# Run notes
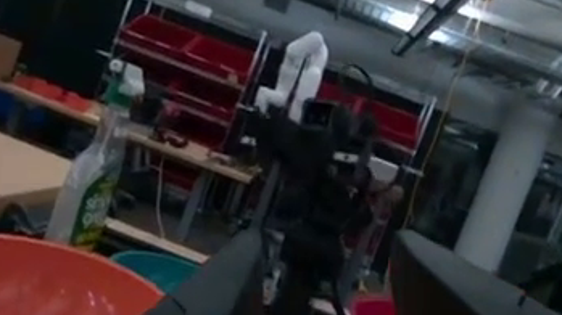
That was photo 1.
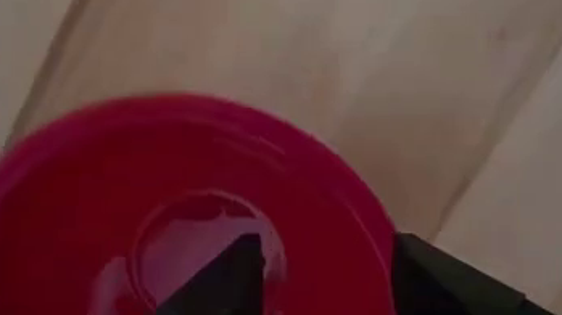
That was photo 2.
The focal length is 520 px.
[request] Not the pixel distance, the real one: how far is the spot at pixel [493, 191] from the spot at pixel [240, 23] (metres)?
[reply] The distance is about 0.10 metres.
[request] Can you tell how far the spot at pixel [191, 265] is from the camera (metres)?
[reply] Around 0.16 metres.
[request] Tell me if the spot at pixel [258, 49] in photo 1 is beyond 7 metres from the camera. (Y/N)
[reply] N.
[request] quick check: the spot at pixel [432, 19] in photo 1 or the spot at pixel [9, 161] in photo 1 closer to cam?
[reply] The spot at pixel [9, 161] in photo 1 is closer.
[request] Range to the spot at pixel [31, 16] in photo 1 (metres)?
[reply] It's about 4.30 metres away.
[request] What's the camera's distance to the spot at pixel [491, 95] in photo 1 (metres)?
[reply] 5.01 metres from the camera.
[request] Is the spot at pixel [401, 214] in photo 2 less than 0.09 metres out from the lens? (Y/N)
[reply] N.
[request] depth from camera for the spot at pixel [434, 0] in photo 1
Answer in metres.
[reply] 4.32 metres, roughly.
